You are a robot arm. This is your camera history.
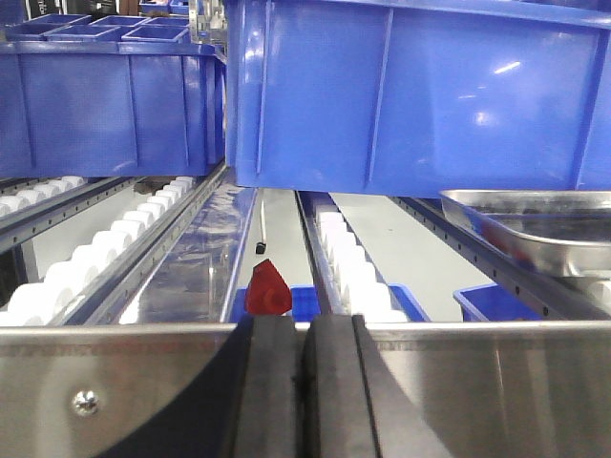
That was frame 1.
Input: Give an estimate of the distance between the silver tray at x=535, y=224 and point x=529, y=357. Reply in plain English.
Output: Straight line: 28.2 cm.
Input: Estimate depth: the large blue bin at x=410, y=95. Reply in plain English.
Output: About 40.2 cm.
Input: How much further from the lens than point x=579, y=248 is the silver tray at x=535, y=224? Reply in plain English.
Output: 13.9 cm farther.
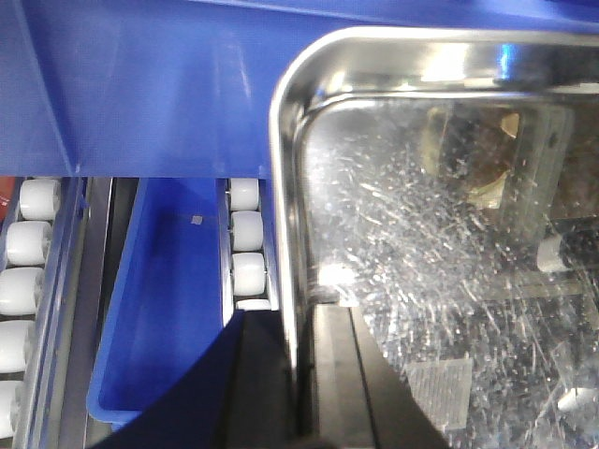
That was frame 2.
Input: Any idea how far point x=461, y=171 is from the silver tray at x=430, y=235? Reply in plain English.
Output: About 2.8 cm.
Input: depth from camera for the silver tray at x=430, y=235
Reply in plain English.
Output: 16.7 cm, roughly.
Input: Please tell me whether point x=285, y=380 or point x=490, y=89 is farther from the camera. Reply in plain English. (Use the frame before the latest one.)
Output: I think point x=490, y=89.
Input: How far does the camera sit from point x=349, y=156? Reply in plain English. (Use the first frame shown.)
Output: About 42.3 cm from the camera.
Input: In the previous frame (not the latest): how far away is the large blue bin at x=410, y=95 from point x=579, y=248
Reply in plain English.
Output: About 19.2 cm apart.
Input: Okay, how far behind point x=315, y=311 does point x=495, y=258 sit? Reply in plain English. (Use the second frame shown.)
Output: That's about 6.9 cm.
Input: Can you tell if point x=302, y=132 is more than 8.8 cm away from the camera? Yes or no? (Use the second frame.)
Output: Yes.
